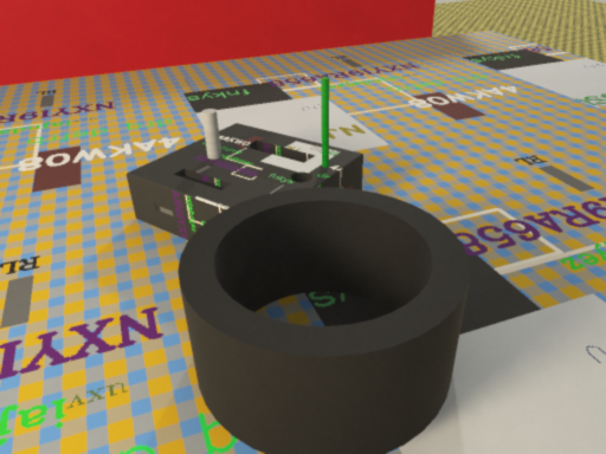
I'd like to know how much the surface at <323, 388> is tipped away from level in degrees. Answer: 90
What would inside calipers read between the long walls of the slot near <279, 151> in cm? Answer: 1.2
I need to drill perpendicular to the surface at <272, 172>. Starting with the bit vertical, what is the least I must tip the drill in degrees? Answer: 0
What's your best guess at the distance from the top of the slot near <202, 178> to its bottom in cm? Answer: 0.4
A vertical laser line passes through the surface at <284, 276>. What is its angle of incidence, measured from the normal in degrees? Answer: 90
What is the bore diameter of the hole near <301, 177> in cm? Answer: 1.2
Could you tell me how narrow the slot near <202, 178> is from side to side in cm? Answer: 0.8
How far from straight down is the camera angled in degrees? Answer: 58
